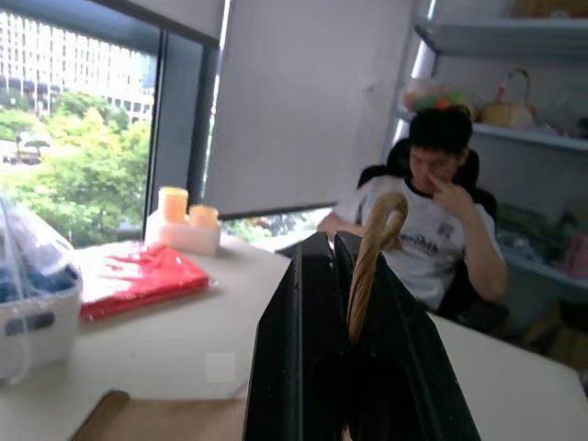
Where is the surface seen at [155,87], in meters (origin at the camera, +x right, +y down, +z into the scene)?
(-0.403, -0.386, 1.048)

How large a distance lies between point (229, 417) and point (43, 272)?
0.248 m

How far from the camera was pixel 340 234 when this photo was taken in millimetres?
89

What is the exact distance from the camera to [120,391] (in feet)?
1.180

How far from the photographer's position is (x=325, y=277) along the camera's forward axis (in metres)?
0.072

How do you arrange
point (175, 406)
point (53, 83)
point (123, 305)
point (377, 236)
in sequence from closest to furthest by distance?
point (377, 236), point (175, 406), point (123, 305), point (53, 83)

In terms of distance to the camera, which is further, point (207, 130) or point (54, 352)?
point (207, 130)

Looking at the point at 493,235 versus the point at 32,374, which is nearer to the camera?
the point at 32,374

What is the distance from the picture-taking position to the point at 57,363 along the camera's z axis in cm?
38.4

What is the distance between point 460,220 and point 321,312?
1.019m

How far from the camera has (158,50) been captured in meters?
1.023

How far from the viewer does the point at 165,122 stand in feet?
3.503

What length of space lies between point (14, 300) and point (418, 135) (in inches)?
38.47

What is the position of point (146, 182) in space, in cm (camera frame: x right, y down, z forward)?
(-44.6, -11.5, 109.1)

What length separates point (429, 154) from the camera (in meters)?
1.014

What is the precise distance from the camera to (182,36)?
2.879ft

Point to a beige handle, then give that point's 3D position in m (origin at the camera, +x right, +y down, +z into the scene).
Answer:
[375, 241], at (0.015, 0.004, 0.068)

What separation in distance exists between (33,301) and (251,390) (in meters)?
0.387
